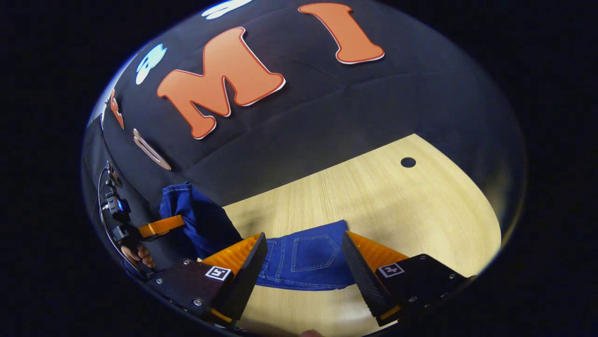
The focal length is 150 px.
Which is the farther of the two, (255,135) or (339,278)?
(255,135)

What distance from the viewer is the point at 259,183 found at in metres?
0.611

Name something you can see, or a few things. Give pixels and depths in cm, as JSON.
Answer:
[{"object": "counter", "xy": [397, 210], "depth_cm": 30.2}, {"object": "jeans", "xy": [308, 255], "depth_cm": 31.2}]

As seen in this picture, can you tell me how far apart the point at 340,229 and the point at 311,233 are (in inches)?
3.24

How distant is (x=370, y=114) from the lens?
0.399 meters

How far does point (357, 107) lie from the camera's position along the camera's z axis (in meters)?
0.381

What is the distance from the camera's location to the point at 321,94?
1.137ft

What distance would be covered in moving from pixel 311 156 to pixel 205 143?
1.244 feet

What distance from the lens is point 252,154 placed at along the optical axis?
0.486 metres

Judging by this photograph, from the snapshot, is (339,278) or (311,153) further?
(311,153)

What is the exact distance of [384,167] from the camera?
17.31 inches

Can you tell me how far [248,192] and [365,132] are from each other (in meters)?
0.565

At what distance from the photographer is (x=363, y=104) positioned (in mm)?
373

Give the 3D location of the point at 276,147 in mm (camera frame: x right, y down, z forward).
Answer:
(-75, -92, 473)

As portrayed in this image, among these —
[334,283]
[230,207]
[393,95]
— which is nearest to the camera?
[334,283]

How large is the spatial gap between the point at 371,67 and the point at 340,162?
40.3 cm

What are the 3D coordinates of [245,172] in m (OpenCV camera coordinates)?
(-0.214, 0.002, 0.553)

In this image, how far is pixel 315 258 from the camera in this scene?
295mm
